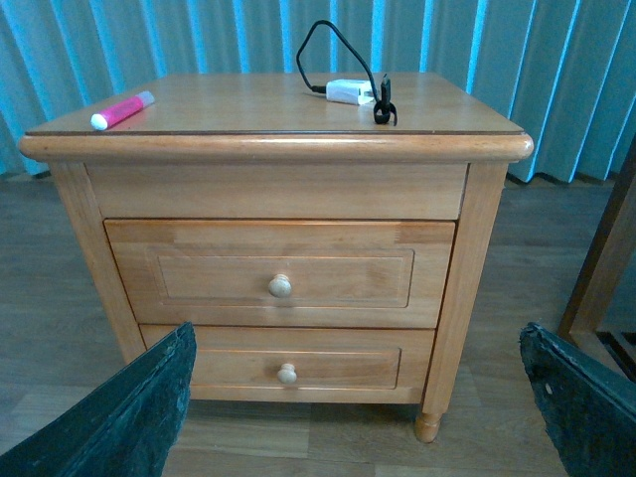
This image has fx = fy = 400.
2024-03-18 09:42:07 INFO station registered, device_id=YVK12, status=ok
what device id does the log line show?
the device id is YVK12.

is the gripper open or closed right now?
the gripper is open.

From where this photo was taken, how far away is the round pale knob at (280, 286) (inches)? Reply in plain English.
Somewhere near 16.9 in.

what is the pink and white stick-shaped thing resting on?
it's on top of the wooden cabinet with drawers.

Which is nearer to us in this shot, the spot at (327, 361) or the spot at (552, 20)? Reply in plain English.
It's the spot at (327, 361).

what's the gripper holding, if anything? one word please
nothing

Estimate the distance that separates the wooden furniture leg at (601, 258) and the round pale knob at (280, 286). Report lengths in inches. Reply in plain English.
I'd say 21.9 in.

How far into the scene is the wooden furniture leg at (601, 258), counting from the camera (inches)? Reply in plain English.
25.5 in.

